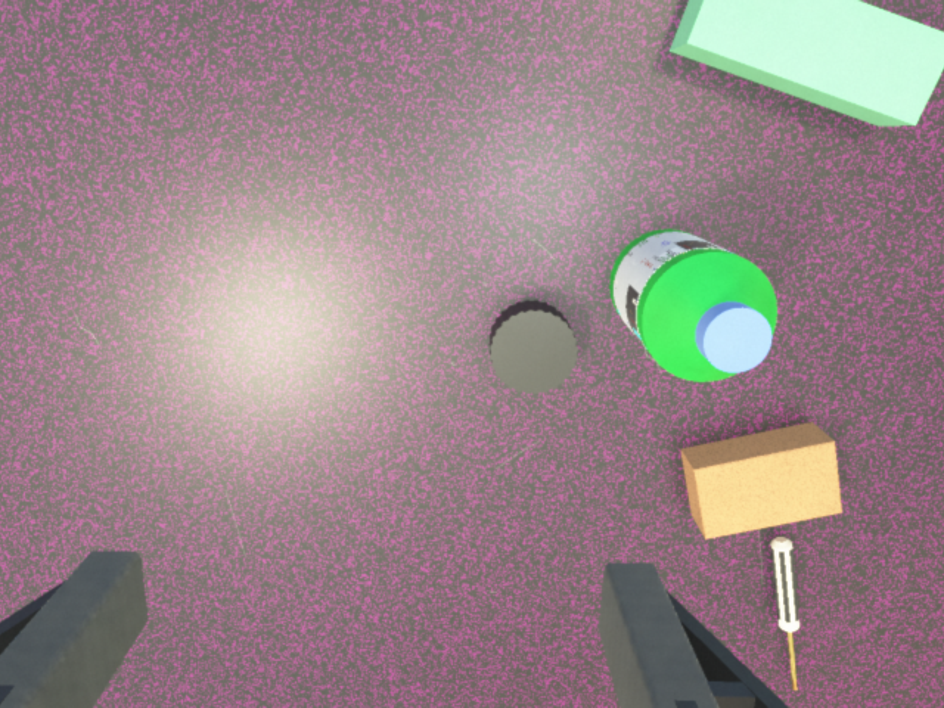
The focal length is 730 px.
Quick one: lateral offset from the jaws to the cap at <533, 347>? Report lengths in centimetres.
Right: 5.7cm.

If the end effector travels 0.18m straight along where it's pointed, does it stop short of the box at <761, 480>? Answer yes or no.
Yes.

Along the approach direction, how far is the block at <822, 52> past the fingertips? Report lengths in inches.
12.7in.

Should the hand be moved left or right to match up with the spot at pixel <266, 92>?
Left.

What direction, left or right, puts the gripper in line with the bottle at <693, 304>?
Right.

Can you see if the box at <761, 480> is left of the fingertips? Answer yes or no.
No.

